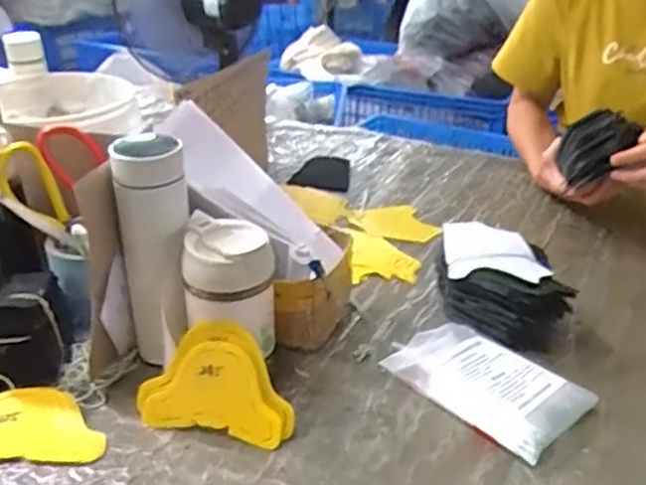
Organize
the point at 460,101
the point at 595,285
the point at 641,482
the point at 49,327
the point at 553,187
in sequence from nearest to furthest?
the point at 641,482 → the point at 49,327 → the point at 595,285 → the point at 553,187 → the point at 460,101

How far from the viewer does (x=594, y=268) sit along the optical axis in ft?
2.791

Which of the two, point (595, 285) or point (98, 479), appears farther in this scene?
point (595, 285)

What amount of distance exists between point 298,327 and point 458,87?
1.983 metres

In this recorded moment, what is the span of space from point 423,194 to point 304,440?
0.545m

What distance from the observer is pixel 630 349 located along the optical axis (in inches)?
27.84

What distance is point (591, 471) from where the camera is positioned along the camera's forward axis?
0.559 m

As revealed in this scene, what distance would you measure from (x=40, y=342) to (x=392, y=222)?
51.7 centimetres

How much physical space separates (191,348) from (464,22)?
2.010 m

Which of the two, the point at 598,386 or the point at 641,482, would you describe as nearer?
the point at 641,482

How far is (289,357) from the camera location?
0.697 metres

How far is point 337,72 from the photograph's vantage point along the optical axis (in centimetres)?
267.9

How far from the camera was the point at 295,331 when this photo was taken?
27.29 inches

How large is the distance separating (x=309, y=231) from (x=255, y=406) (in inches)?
8.95

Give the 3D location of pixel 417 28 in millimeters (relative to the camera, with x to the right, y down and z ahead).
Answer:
(337, -760, 2374)

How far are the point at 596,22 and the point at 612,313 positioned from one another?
48.8cm

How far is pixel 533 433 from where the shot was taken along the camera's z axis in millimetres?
577

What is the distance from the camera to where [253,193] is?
0.761 m

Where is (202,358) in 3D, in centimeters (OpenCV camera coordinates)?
(-10.9, 10.4, 60.4)

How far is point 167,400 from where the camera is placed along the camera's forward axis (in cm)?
61.0

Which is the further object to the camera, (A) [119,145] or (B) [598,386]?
(B) [598,386]

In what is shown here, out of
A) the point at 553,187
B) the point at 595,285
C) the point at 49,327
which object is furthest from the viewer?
the point at 553,187

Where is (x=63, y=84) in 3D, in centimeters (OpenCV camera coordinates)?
(-34.5, -20.9, 88.7)
